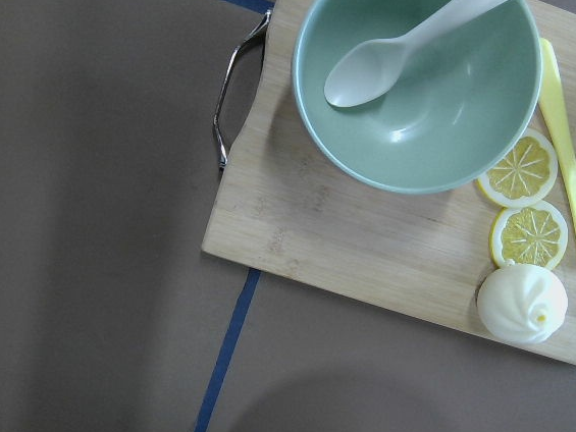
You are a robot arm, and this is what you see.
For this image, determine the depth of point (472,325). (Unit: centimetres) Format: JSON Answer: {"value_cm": 35.4}
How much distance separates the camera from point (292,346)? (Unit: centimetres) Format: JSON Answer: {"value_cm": 35.5}
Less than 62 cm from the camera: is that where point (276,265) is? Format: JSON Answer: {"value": true}
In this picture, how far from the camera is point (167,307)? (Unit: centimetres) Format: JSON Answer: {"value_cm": 34.6}
